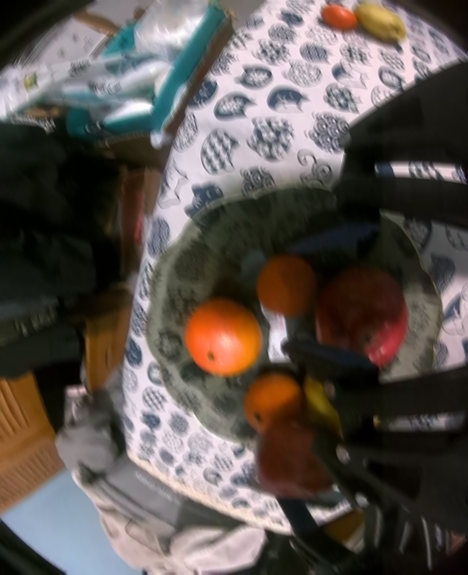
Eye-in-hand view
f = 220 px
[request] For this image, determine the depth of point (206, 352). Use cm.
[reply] ~16.8 centimeters
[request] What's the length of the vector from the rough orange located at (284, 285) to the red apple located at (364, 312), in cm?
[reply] ~5.6 centimeters
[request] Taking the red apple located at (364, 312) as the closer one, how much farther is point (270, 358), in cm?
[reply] ~9.7 centimeters
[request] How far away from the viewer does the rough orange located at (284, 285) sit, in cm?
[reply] ~14.8 centimeters
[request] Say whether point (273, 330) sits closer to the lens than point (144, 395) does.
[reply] yes
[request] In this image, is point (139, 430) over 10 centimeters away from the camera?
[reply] yes
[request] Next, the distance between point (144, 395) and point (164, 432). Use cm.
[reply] ~7.8 centimeters
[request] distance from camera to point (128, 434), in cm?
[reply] ~31.6 centimeters
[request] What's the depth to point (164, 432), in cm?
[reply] ~28.9 centimeters
